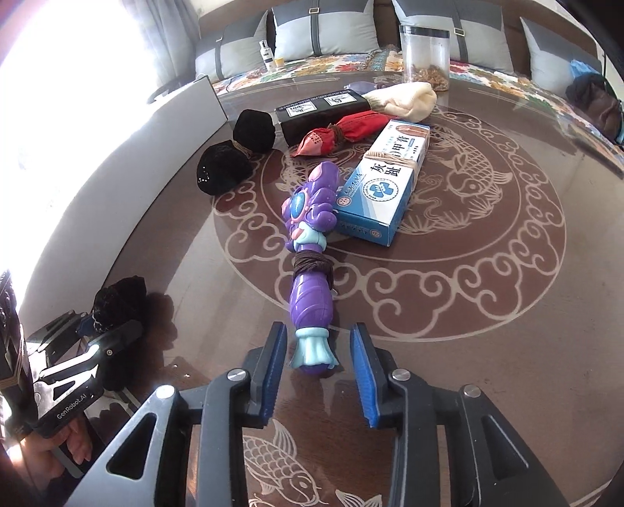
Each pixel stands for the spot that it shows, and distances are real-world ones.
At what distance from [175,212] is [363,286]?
22.6cm

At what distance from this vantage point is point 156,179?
0.26 metres

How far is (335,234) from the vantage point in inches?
6.66

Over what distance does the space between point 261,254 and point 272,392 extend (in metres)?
0.11

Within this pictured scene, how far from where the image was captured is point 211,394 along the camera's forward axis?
6.4 cm

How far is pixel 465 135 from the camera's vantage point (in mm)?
205

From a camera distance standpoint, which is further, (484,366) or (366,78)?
(366,78)

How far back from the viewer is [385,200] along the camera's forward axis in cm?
14.3

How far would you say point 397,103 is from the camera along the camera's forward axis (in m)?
0.20

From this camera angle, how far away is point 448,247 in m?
0.14

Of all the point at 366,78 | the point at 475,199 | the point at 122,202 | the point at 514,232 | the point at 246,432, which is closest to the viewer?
the point at 246,432

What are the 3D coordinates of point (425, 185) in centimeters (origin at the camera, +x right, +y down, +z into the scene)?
(9.0, -6.9, 17.6)

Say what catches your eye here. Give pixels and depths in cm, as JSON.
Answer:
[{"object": "blue box", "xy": [384, 181], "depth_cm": 15.2}, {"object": "purple toy wand", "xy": [310, 250], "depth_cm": 13.6}, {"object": "tabletop", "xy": [487, 312], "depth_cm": 11.7}]

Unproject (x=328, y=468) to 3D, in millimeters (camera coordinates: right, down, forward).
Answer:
(7, 106, 94)

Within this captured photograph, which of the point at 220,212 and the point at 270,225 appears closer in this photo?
the point at 270,225

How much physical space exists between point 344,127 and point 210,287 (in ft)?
0.63

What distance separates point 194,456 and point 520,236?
28.1 cm

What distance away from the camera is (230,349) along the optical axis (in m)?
0.14
